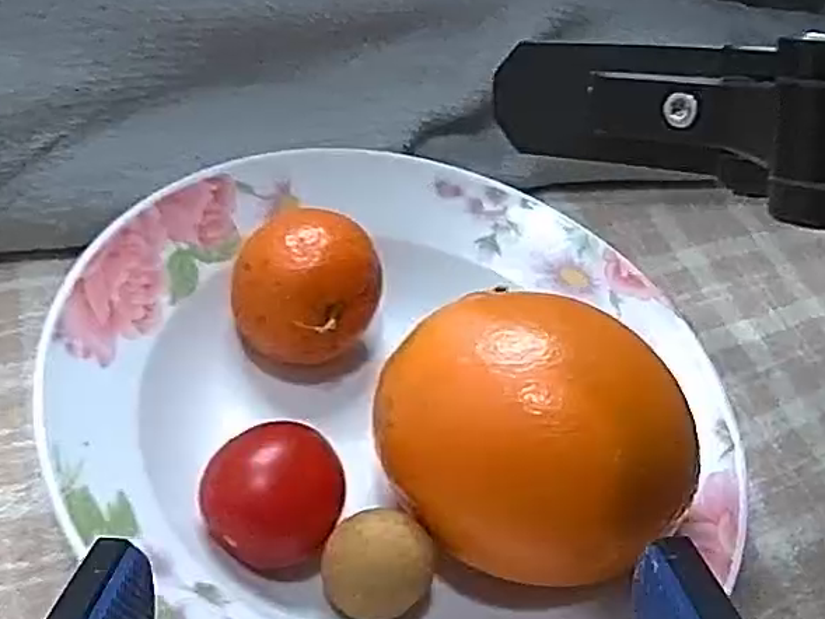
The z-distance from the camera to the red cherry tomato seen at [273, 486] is 182 millimetres.
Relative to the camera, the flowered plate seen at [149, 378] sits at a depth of 208 millimetres.
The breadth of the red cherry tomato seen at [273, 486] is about 30 millimetres.
